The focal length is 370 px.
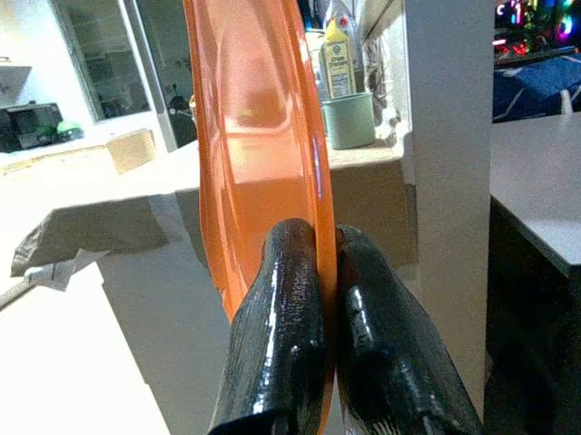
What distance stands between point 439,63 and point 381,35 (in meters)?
0.295

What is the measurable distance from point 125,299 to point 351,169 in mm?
473

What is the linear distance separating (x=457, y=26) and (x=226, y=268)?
387 millimetres

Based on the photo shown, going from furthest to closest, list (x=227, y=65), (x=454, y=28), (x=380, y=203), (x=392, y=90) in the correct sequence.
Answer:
(x=392, y=90) → (x=380, y=203) → (x=454, y=28) → (x=227, y=65)

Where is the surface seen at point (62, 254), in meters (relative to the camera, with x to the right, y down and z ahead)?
(-0.388, 0.071, 0.617)

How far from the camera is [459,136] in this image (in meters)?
0.465

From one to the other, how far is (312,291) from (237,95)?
128mm

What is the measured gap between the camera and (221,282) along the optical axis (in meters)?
0.235

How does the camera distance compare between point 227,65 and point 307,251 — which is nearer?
point 307,251

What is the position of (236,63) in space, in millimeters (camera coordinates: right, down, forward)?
(-24, -66, 164)

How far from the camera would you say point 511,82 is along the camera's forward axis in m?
0.962

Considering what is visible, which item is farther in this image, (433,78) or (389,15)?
(389,15)

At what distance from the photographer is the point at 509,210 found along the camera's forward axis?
0.479 m

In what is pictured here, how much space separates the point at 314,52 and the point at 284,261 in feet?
2.611

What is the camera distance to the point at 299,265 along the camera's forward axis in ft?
0.226

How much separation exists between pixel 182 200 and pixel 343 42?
491 mm

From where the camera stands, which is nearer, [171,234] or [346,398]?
[346,398]

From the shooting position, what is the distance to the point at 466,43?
1.381 feet

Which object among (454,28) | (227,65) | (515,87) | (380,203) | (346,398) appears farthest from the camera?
(515,87)

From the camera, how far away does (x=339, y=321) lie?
6.7cm

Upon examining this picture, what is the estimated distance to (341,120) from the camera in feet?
1.938

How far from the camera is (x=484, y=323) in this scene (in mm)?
580

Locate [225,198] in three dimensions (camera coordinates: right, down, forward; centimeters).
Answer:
(-3.8, -0.8, 21.1)
